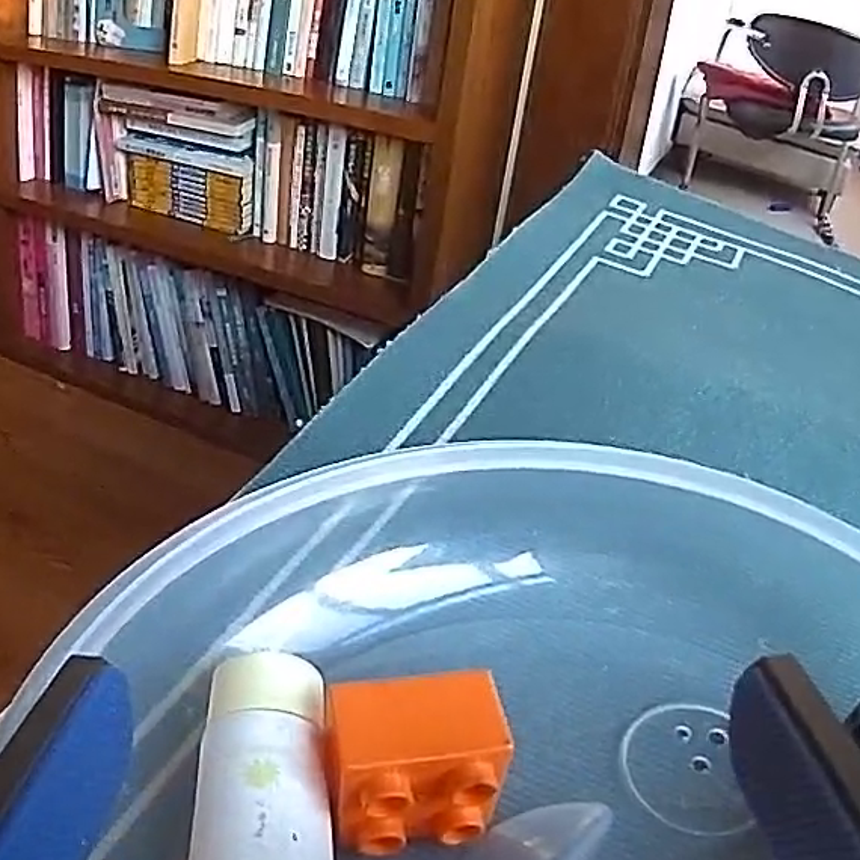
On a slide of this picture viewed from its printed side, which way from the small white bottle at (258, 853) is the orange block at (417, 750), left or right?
Right
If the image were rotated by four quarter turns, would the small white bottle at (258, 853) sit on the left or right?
Left
